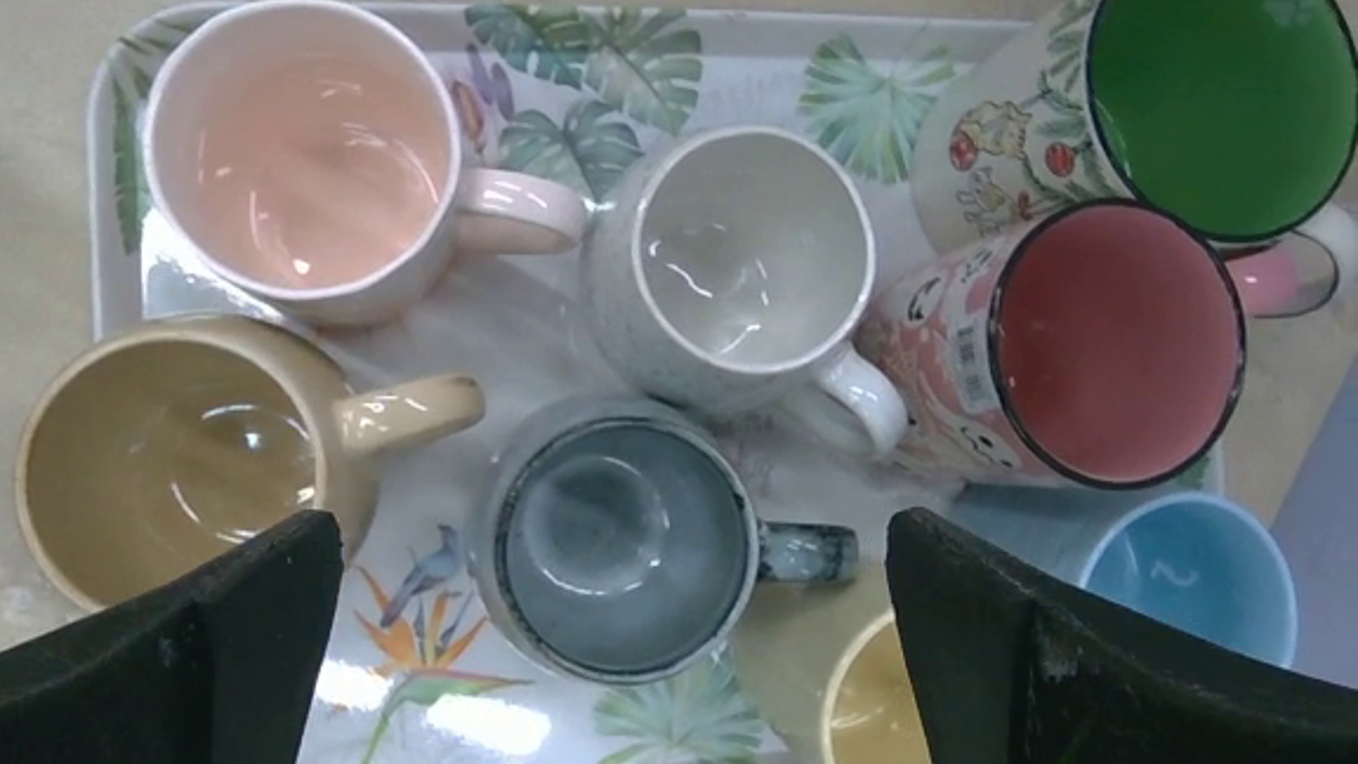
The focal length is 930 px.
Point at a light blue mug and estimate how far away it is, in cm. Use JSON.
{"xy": [621, 545], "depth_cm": 35.5}
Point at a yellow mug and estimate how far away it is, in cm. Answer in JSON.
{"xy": [196, 427], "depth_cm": 32.3}
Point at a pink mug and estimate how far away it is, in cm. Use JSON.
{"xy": [1066, 350], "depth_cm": 34.5}
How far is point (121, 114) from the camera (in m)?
0.33
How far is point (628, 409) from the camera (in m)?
0.28
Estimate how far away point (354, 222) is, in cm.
34.5
